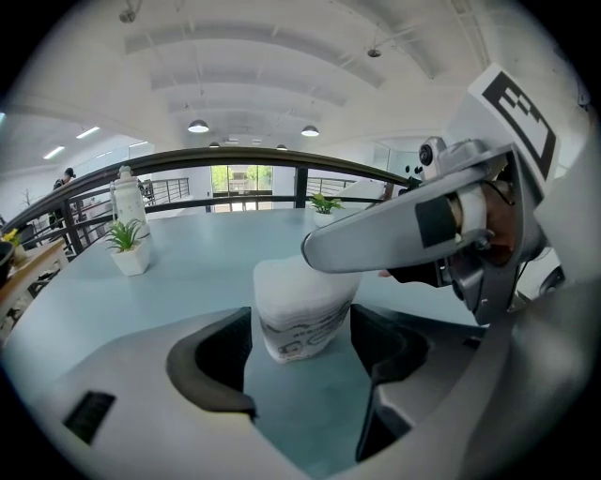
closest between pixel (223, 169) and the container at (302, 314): container at (302, 314)
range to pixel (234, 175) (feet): 19
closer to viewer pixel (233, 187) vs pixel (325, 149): pixel (325, 149)
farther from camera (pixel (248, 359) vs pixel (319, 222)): pixel (319, 222)
